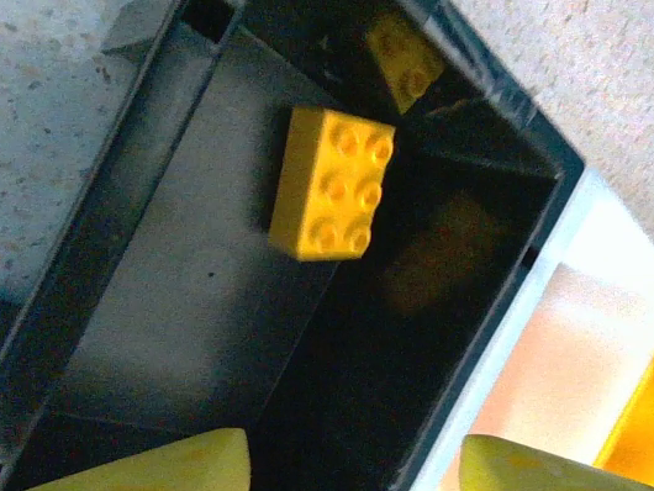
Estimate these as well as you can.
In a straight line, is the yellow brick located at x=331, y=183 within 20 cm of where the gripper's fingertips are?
Yes
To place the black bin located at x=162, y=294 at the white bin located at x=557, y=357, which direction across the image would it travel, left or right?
Right
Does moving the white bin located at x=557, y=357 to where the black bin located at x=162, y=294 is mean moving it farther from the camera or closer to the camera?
Closer
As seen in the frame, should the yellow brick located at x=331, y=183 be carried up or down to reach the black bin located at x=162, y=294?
Down
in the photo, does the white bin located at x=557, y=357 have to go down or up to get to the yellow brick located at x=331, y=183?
Up
